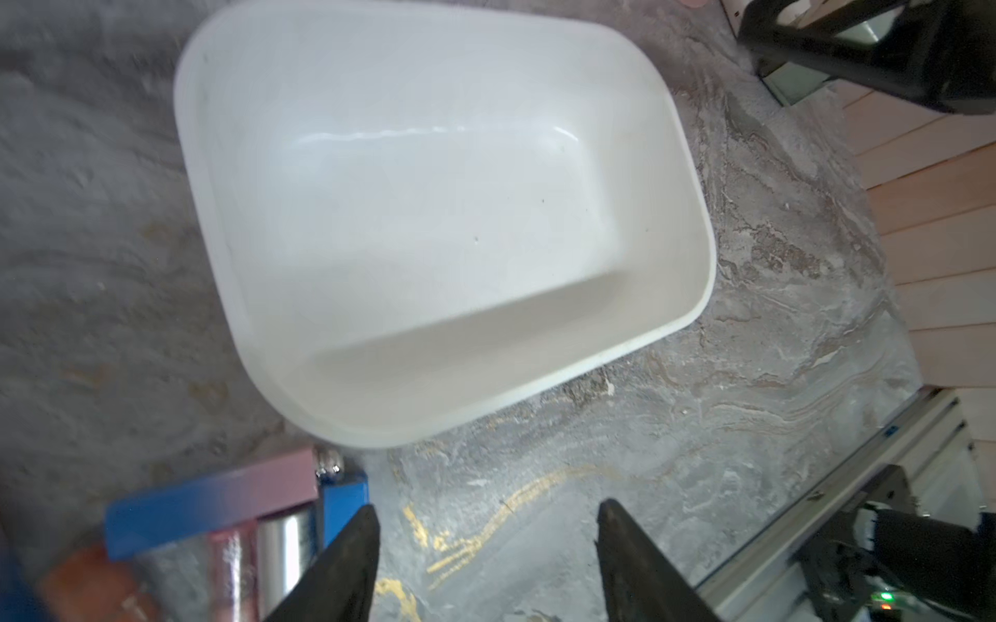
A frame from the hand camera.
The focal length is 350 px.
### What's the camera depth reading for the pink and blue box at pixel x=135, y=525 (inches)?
5.0 in

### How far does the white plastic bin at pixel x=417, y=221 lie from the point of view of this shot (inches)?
8.0 in

